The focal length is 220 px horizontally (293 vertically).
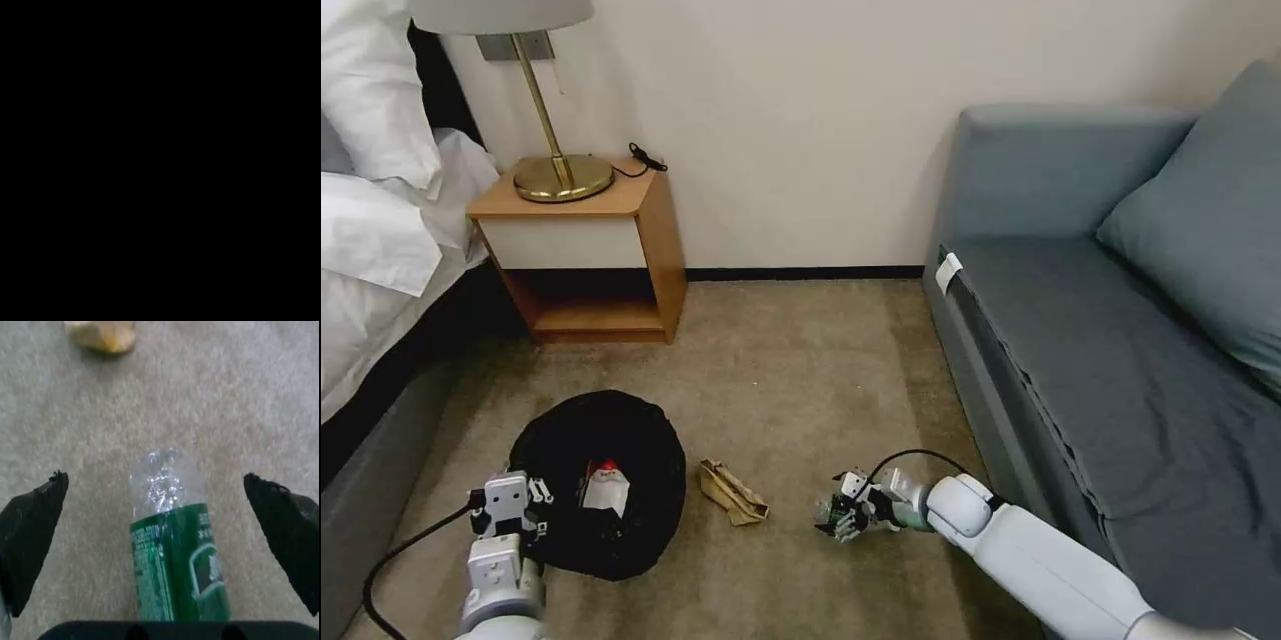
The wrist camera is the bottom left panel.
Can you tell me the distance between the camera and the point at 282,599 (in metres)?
0.188

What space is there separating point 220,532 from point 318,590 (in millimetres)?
109

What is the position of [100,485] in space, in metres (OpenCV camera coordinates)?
(-0.051, 0.003, 0.180)

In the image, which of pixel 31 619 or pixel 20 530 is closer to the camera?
pixel 20 530

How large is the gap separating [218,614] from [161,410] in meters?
0.147

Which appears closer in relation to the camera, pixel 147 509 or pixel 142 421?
pixel 147 509

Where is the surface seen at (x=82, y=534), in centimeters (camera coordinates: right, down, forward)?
(-6.1, 3.2, 16.5)

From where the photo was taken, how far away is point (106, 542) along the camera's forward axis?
16.8 cm

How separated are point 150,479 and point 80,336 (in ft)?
0.446

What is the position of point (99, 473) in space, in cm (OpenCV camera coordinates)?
(-5.2, -0.4, 18.3)

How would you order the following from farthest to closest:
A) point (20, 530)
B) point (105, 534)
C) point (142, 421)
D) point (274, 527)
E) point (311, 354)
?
1. point (311, 354)
2. point (142, 421)
3. point (105, 534)
4. point (274, 527)
5. point (20, 530)

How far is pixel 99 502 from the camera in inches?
6.91

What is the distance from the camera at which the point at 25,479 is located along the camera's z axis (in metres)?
0.167

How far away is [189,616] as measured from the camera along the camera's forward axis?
111 mm

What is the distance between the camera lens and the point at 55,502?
103 mm

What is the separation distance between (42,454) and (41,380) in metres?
0.060

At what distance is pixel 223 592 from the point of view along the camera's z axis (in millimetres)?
123

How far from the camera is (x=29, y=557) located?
8.0 centimetres

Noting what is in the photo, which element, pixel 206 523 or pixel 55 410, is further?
pixel 55 410

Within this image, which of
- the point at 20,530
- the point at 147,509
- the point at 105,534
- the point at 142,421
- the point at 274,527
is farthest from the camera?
the point at 142,421

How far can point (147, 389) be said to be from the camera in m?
0.219

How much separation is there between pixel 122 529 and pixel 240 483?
0.115 meters

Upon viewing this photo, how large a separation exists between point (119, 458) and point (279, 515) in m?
0.129
